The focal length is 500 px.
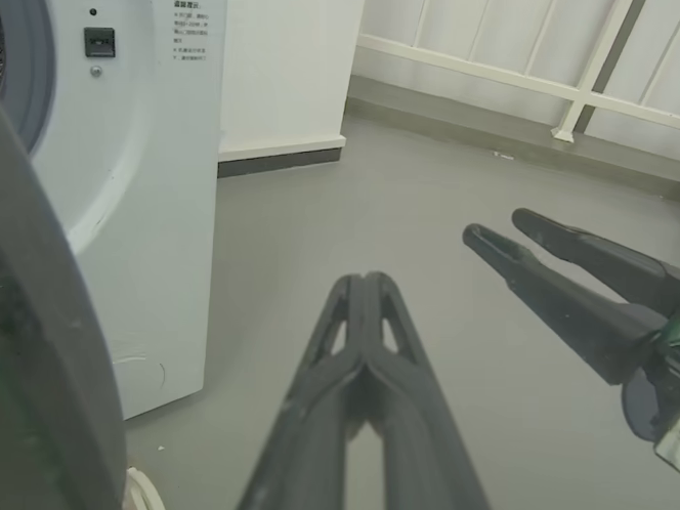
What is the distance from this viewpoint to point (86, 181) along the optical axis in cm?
45.6

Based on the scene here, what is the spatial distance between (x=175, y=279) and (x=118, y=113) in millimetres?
191

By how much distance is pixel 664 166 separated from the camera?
5.677 ft

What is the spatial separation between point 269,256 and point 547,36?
130.4cm

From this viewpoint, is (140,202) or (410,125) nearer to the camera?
(140,202)

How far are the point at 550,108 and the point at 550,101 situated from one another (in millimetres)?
23

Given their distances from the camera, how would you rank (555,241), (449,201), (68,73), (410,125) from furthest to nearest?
(410,125) > (449,201) > (68,73) > (555,241)

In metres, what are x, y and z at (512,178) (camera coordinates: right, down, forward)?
(0.547, -0.243, 1.574)

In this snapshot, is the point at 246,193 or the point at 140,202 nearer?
the point at 140,202

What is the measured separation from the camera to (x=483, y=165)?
161.9 centimetres

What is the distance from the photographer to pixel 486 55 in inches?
70.14

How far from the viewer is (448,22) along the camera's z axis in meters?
1.76

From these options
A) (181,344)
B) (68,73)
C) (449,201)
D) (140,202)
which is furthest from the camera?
(449,201)

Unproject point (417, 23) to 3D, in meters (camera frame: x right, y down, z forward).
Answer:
(0.275, -0.829, 1.786)

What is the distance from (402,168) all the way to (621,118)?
2.963ft

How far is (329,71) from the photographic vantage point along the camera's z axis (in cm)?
127.3

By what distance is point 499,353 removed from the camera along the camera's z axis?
2.979 feet

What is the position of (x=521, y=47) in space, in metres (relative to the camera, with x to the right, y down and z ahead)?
(0.636, -0.729, 1.731)

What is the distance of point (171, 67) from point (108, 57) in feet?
0.16

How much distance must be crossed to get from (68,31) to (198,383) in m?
0.46

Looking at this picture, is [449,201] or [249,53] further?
[449,201]

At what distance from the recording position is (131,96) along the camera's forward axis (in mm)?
436

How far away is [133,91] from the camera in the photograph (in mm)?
433
